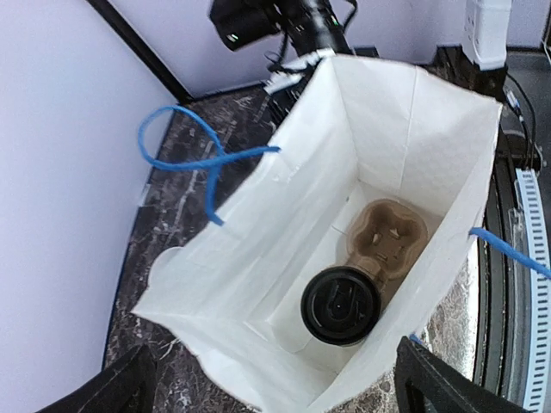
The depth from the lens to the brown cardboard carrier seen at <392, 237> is 40.3 centimetres.
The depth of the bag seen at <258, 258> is 32.7 centimetres.
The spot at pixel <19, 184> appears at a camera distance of 42.3 centimetres.
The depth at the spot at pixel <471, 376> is 29.7 centimetres.
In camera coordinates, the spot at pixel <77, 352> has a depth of 50.7 centimetres.
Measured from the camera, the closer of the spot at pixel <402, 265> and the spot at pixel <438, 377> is the spot at pixel <438, 377>.
